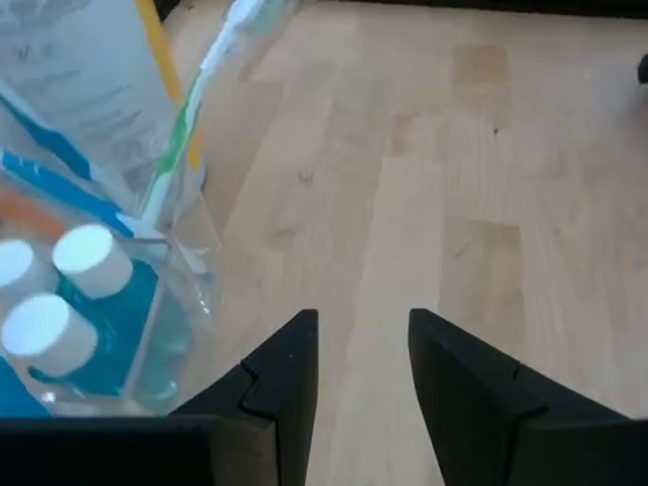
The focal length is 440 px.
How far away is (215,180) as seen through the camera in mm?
313

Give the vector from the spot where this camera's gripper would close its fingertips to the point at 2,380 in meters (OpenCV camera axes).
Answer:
(-0.109, 0.022, 0.023)

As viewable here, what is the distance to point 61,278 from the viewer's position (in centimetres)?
16.8

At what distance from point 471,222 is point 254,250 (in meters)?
0.140

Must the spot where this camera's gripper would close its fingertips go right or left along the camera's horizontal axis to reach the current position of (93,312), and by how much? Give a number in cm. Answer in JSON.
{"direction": "left", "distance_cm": 9.7}

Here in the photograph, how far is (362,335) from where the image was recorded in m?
0.239

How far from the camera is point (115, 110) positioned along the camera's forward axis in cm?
21.9

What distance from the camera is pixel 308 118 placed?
35.2 centimetres

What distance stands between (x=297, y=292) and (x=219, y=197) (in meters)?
0.095

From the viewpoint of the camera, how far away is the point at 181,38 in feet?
1.416

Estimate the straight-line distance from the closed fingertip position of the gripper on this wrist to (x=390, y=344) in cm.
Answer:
13.3

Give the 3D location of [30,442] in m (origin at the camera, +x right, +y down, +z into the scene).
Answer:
(-0.024, 0.017, 0.036)

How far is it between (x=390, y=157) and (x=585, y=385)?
18.8 cm

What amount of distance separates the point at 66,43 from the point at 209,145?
0.153m

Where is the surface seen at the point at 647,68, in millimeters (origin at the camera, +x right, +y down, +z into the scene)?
(248, -134, 335)

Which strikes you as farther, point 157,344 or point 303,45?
point 303,45

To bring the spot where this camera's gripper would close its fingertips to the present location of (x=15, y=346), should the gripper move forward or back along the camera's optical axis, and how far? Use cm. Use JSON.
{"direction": "forward", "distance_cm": 2.7}

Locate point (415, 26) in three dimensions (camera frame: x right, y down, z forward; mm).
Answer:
(89, -213, 430)

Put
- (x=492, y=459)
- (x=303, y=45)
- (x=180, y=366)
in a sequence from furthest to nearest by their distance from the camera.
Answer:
(x=303, y=45) > (x=180, y=366) > (x=492, y=459)

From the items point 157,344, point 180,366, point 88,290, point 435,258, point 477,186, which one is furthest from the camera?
point 477,186

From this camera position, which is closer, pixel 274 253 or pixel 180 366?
pixel 180 366

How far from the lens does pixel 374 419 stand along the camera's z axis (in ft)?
0.699

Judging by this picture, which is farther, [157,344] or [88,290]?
[157,344]

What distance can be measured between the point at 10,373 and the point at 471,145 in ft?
1.000

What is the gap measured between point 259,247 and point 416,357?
0.620 ft

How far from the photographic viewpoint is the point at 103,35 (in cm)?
19.5

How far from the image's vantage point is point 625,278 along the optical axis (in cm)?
25.3
